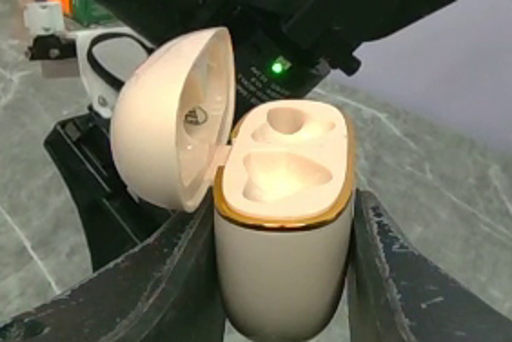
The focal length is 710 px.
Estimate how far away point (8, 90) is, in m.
0.645
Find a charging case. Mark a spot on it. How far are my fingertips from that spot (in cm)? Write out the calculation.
Where the fingertips would meet: at (292, 204), depth ≈ 14.9 cm
Charging case: at (280, 177), depth ≈ 12.4 cm
Forward = object depth − fingertip depth = 12.4 − 14.9 = -2.5 cm
Right of the fingertips ≈ -0.1 cm
Down from the fingertips ≈ -0.8 cm
Total distance = √(forward² + right² + down²) = √((-2.5)² + (-0.1)² + (-0.8)²) = 2.6 cm
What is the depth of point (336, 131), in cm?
13.3
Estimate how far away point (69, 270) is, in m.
0.480
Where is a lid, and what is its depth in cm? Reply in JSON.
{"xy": [171, 122], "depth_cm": 10.9}
